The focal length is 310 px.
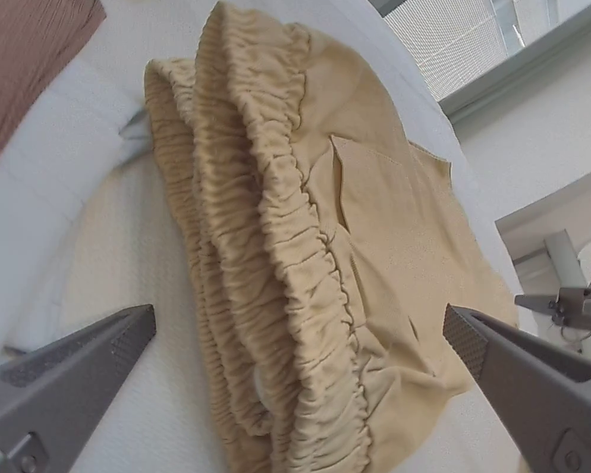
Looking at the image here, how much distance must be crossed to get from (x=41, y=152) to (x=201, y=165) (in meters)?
0.04

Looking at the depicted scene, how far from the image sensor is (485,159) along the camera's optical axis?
1.80m

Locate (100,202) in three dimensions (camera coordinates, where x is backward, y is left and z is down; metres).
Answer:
(-0.085, 0.060, -0.008)

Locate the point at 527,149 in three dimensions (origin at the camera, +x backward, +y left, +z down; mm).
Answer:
(-1616, -1476, -478)

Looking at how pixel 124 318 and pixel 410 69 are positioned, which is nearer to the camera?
pixel 124 318

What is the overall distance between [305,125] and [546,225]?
104.73 inches

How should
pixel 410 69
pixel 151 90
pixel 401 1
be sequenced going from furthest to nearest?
1. pixel 401 1
2. pixel 410 69
3. pixel 151 90

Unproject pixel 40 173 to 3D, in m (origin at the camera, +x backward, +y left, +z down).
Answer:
(-0.061, 0.062, -0.012)

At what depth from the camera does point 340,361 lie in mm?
77

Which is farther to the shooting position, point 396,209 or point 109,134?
point 396,209

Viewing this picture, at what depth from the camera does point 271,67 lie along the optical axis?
0.08 metres

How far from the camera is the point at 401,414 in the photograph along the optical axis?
0.320 ft

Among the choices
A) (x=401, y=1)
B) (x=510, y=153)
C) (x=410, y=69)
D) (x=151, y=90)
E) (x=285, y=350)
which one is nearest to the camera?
(x=285, y=350)

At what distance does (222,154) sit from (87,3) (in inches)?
3.52

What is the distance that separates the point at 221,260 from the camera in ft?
0.26

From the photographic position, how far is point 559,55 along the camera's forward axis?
4.398 ft

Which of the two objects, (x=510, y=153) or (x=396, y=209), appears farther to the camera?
(x=510, y=153)

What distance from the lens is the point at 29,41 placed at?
0.06m

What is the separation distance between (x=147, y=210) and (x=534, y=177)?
7.146 ft

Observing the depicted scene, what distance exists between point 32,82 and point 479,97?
2.21m

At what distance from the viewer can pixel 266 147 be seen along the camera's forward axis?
0.244 feet

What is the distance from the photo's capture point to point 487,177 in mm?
1802

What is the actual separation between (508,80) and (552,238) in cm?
119.6
